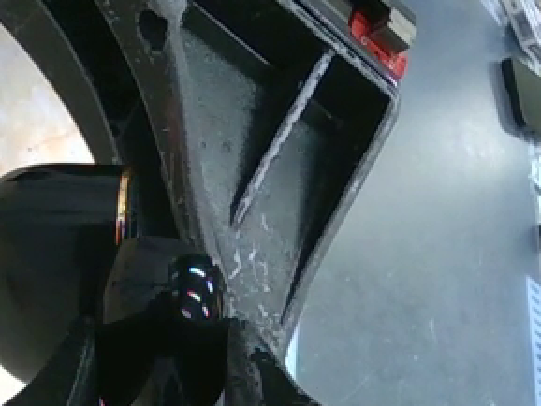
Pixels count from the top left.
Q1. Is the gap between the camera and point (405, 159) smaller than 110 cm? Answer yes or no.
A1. yes

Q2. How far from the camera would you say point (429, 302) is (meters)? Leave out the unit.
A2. 0.584

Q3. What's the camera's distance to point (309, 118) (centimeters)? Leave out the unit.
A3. 20.3

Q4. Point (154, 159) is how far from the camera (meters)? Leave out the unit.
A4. 0.192

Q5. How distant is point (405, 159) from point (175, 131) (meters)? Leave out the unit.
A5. 0.452

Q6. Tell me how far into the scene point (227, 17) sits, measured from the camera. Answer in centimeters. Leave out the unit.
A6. 19.4

